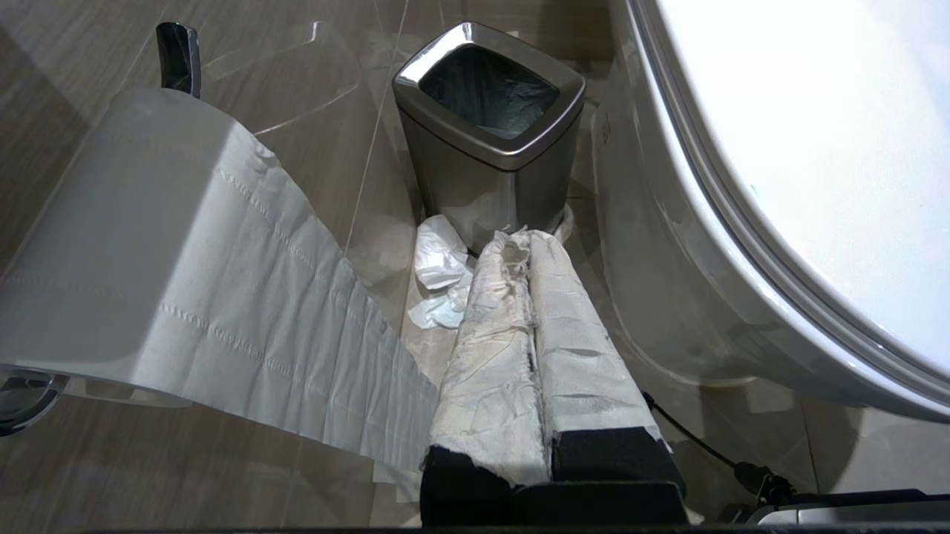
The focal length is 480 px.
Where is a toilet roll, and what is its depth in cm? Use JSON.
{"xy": [182, 291], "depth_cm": 15.5}
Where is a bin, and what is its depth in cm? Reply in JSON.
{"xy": [490, 97], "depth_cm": 72.2}
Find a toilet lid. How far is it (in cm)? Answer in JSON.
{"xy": [806, 84], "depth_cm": 38.0}
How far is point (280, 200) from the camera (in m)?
0.21
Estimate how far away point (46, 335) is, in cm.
13.4
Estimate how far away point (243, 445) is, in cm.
35.5
